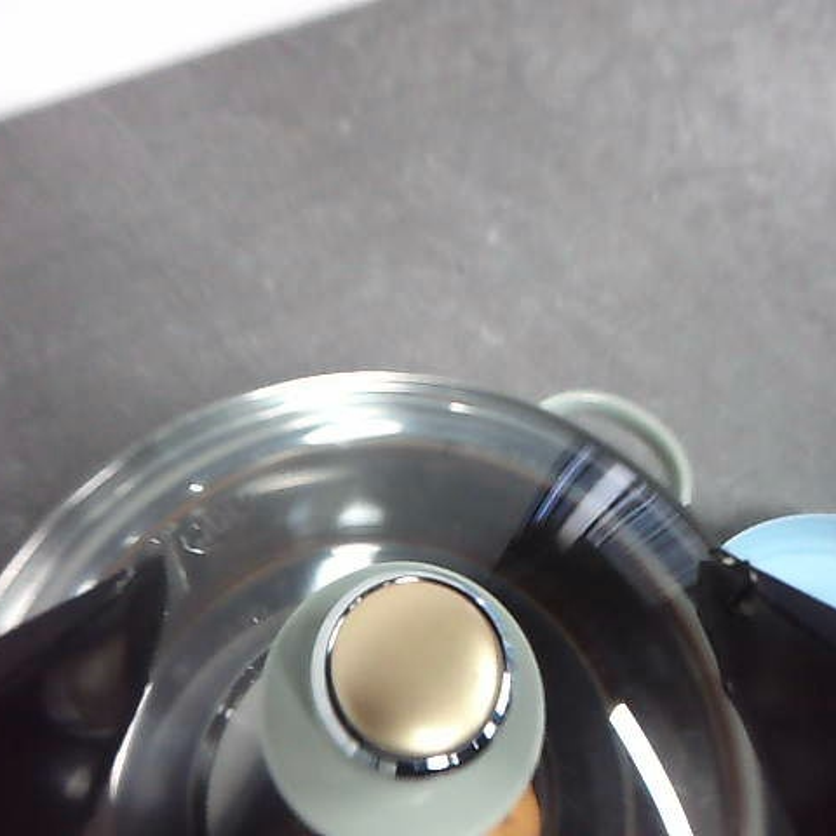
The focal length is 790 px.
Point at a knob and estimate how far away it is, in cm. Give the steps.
Position in the image: (410, 669)
Opposite edges: (353, 606), (479, 732)
Span in pixels = √((479 − 353)² + (732 − 606)²) = 178 px
True span ≈ 3.9 cm
Depth = focal length × true span ÷ span in pixels = 790 × 3.9 ÷ 178 = 17.3 cm
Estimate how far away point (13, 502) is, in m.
0.39
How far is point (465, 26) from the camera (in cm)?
67.9
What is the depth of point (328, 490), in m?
0.29
